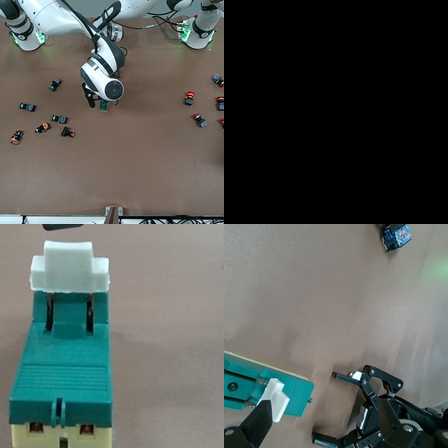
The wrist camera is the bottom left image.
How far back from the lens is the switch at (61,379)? The distance between the lens and the switch at (61,379) is 18 cm.
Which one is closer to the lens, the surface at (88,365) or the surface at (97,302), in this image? For the surface at (88,365) versus the surface at (97,302), closer to the camera is the surface at (88,365).
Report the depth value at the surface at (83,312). Judging by eye, the surface at (83,312) is 22 cm from the camera.
